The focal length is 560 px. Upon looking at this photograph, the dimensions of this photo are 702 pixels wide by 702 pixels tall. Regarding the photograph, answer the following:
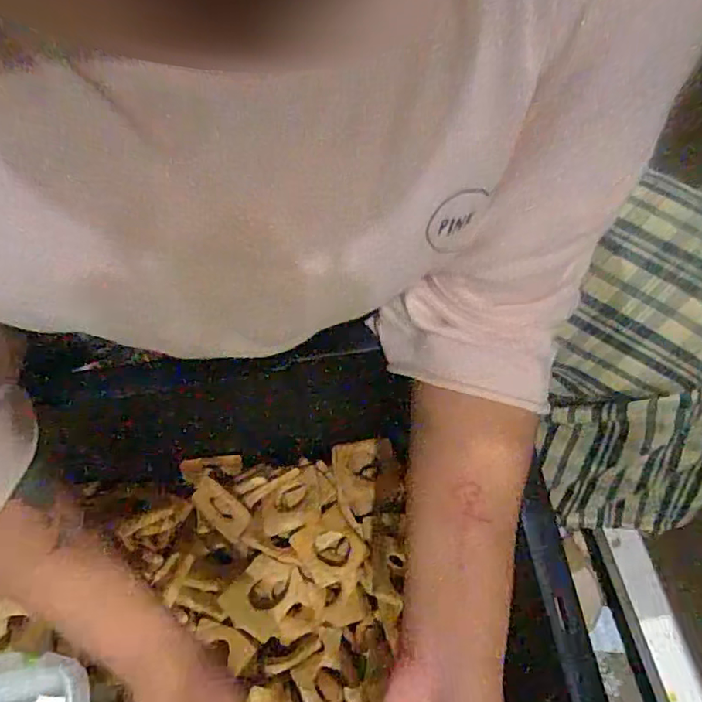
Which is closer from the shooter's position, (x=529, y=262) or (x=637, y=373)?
(x=529, y=262)

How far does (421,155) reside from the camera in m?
0.198

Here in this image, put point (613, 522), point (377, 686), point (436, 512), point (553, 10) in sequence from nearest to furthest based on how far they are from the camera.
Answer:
1. point (553, 10)
2. point (436, 512)
3. point (377, 686)
4. point (613, 522)

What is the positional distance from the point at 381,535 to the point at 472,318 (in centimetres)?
28.8

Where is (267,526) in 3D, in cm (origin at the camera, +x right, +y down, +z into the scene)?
(-7.6, 16.1, 51.8)

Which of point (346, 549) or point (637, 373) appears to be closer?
point (637, 373)

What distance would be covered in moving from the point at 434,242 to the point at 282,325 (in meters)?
0.079

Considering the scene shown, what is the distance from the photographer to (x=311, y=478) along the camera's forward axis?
1.756 ft

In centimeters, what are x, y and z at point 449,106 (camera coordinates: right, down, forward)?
(3.3, -8.1, 18.6)

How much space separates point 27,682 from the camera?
14.30 inches

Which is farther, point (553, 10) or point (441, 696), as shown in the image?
point (441, 696)

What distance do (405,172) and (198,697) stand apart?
454 millimetres

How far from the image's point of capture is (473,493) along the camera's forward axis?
30.5cm

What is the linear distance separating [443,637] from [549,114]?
25.0 centimetres

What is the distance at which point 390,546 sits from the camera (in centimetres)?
51.5

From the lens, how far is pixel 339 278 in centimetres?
23.8

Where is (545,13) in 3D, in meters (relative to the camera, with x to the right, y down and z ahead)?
(0.058, -0.101, 0.169)

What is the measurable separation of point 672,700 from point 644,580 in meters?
0.113

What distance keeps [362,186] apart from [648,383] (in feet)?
0.804

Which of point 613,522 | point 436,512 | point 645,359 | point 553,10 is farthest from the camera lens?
point 613,522

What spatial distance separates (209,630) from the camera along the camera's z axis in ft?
1.570

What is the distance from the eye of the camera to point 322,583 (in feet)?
1.641

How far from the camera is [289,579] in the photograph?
0.504m
